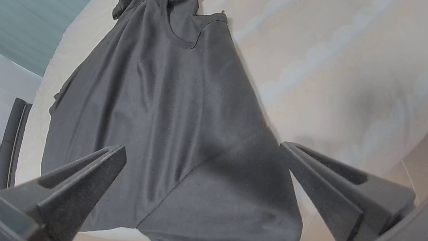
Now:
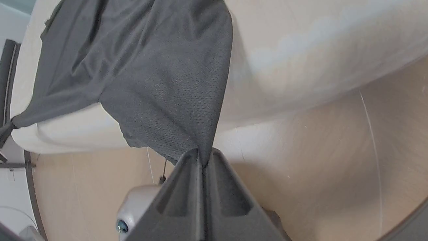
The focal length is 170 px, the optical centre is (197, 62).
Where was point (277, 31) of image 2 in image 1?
[328, 147]
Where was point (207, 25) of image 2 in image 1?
[247, 149]
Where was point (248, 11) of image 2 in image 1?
[292, 125]
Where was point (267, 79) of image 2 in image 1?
hidden
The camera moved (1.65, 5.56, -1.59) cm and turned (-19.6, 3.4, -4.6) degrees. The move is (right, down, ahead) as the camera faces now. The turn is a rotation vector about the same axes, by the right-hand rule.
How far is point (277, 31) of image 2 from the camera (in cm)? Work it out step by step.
Same point in image 1: (328, 147)
Lens distortion: too large to triangulate
Depth: about 12.8 cm
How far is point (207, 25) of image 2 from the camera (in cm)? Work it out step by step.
Same point in image 1: (247, 149)
Lens distortion: too large to triangulate
Depth: about 14.5 cm
